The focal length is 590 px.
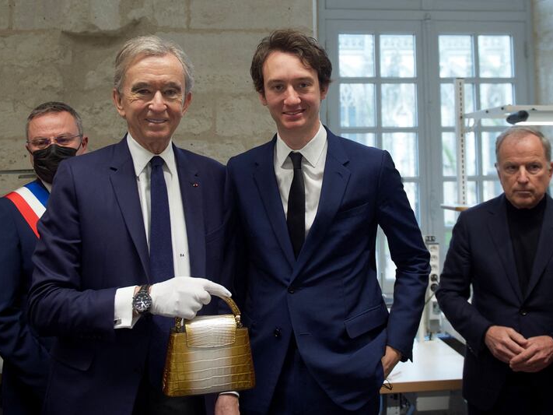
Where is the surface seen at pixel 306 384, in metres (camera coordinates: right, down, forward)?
(0.08, 0.47, 1.59)

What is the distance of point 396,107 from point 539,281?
10.1 feet

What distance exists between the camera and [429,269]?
1.81 meters

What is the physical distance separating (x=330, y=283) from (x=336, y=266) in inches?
1.9

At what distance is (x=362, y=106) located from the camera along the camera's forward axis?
499 centimetres

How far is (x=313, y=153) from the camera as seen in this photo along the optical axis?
67.0 inches

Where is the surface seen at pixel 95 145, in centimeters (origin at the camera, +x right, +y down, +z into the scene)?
(-102, -35, 332)

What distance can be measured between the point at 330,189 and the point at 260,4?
6.70 ft

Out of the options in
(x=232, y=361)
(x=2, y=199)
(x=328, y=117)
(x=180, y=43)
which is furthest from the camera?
(x=328, y=117)

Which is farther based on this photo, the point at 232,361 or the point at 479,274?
the point at 479,274

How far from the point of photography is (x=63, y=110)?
218 centimetres

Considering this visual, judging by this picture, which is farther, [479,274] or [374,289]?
[479,274]

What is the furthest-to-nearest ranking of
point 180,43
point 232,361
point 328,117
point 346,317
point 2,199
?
point 328,117 → point 180,43 → point 2,199 → point 346,317 → point 232,361

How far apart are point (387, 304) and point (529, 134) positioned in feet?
3.88

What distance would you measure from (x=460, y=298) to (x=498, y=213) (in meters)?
0.36

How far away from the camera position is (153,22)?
10.9 feet

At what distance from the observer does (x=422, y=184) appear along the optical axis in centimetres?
501

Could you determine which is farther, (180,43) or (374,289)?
(180,43)

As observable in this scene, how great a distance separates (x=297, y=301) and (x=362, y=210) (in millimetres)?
314

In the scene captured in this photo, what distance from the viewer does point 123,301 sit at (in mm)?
1350

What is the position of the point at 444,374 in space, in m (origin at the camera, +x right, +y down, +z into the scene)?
(0.69, 0.69, 2.44)

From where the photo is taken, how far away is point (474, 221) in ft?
7.57

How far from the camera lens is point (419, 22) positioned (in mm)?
5019
